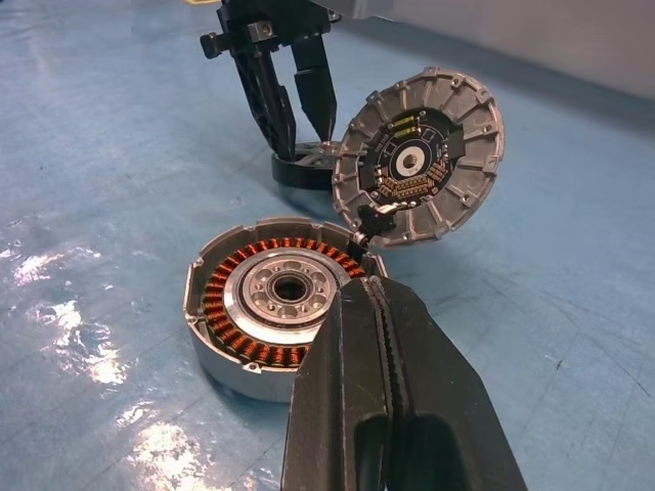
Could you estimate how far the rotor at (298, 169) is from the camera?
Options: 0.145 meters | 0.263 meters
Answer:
0.263 meters
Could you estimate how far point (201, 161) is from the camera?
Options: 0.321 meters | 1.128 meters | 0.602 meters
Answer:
0.321 meters
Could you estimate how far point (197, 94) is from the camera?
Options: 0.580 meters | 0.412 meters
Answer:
0.412 meters
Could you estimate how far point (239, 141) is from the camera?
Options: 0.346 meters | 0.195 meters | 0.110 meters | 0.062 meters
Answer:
0.346 meters
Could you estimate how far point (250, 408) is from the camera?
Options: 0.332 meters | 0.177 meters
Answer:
0.177 meters
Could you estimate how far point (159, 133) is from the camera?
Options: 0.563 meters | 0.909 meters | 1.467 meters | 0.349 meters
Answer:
0.349 meters
